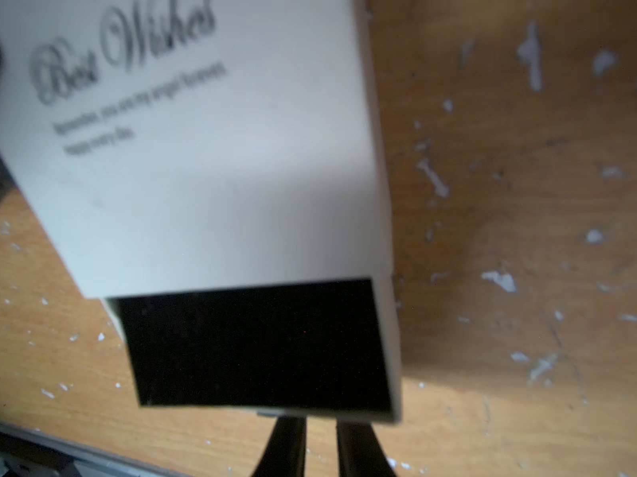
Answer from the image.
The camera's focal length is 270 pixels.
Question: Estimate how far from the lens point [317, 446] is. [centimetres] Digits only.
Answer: 12.9

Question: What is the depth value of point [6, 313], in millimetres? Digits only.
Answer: 152

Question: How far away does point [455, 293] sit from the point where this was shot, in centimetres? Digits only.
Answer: 8.3

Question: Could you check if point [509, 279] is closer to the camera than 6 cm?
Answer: No.

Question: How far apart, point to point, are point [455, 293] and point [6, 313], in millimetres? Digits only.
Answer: 237

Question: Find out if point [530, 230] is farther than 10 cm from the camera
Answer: No.

